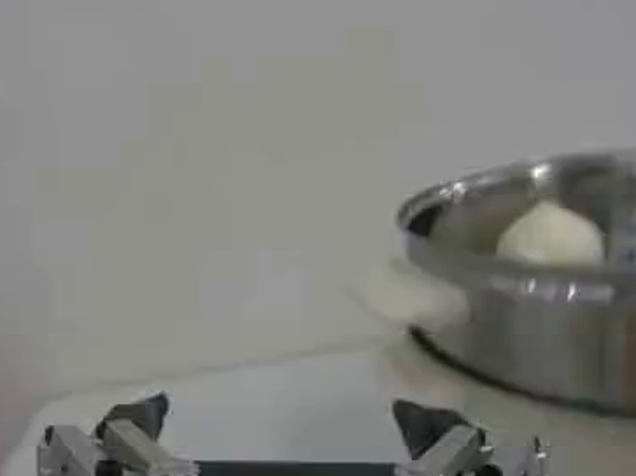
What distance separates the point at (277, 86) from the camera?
Roughly 62.5cm
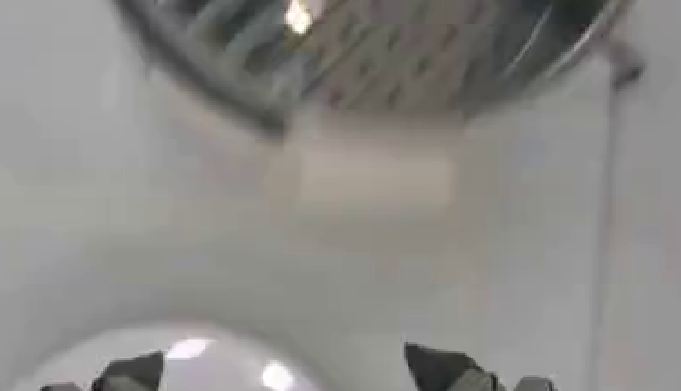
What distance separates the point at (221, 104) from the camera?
Roughly 31.1cm
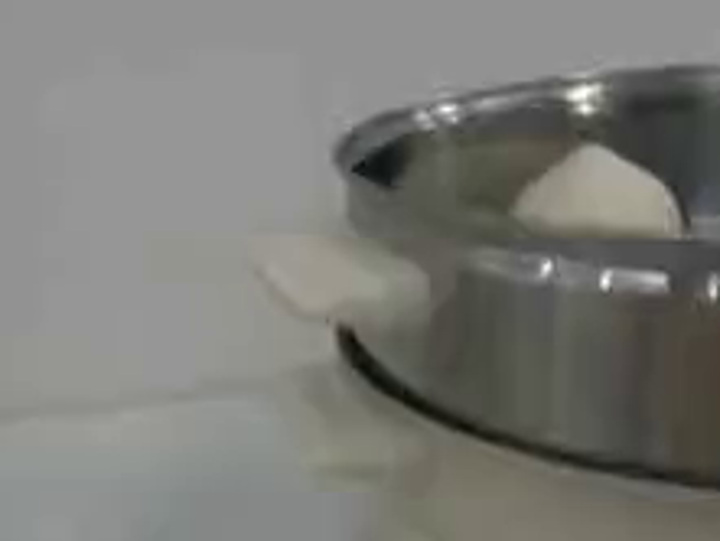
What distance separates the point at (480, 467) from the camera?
Roughly 36.0cm
